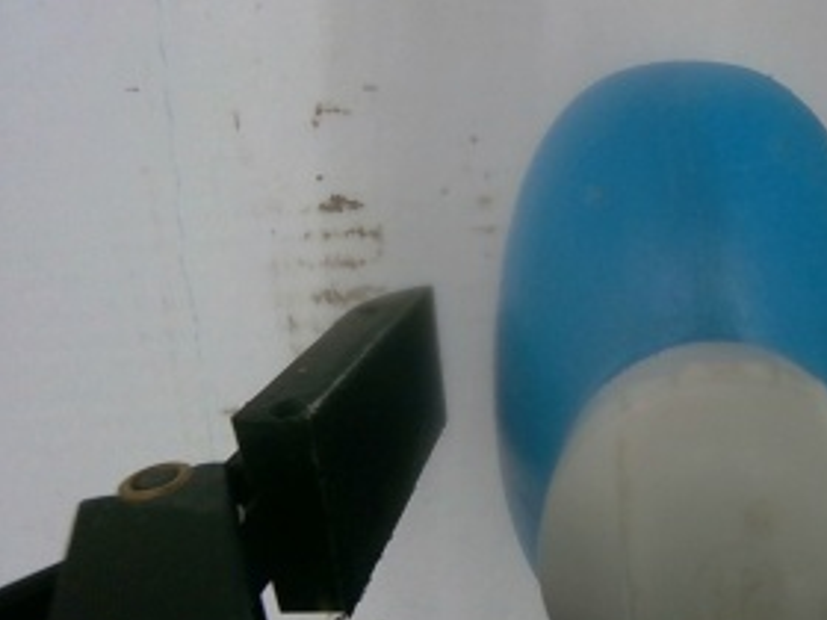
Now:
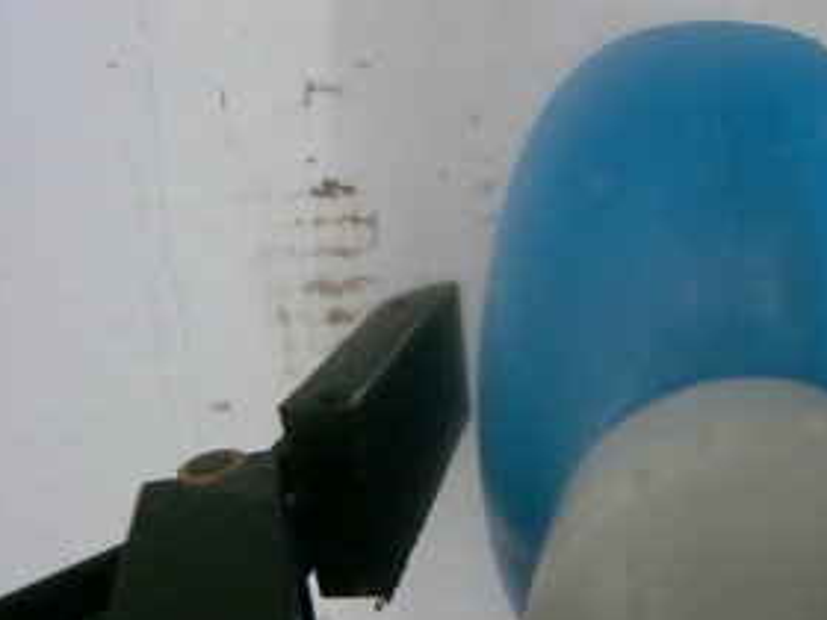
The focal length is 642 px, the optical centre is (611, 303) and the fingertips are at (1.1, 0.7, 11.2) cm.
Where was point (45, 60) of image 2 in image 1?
[68, 86]
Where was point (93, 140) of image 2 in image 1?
[112, 160]
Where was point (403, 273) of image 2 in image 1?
[407, 282]
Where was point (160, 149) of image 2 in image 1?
[177, 168]
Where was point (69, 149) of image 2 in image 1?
[89, 169]
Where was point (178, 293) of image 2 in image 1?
[192, 304]
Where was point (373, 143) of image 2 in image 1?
[379, 161]
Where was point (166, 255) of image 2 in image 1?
[181, 268]
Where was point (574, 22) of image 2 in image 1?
[565, 52]
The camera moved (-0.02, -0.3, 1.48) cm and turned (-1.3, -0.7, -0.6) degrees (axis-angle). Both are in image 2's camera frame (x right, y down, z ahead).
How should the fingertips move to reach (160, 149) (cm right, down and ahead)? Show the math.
Match in image 1: (177, 168)
Lens distortion: small
Without the rotation = (177, 168) rotated by (1.3, 0.7, 0.6) degrees = (188, 149)
Disparity in x = 188 - 160 = 28 px
Pixels from centre = 188 - 611 = -423 px
Depth = (focal length * move right - pixels from centre * move ahead) / disparity = (642 * (-0.02) - (-423) * 1.48) / 28 = (-12.84 - (-626.04)) / 28 = 613.2 / 28 = 21.9 cm
Right of the camera ~ -15.6 cm
Down from the camera ~ -5.3 cm
Offset = (right, down, depth) - fingertips = (-15.6, -5.3, 21.9) - (1.1, 0.7, 11.2) = (-16.7, -6.0, 10.7) cm
Between the fingers? no
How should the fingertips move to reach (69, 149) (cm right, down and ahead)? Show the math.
Match in image 1: (89, 169)
Lens distortion: small
Without the rotation = (89, 169) rotated by (1.3, 0.7, 0.6) degrees = (101, 150)
Disparity in x = 101 - 69 = 32 px
Pixels from centre = 101 - 611 = -510 px
Depth = (focal length * move right - pixels from centre * move ahead) / disparity = (642 * (-0.02) - (-510) * 1.48) / 32 = (-12.84 - (-754.8)) / 32 = 741.96 / 32 = 23.2 cm
Right of the camera ~ -19.9 cm
Down from the camera ~ -5.6 cm
Offset = (right, down, depth) - fingertips = (-19.9, -5.6, 23.2) - (1.1, 0.7, 11.2) = (-21.0, -6.3, 12.0) cm
Between the fingers? no
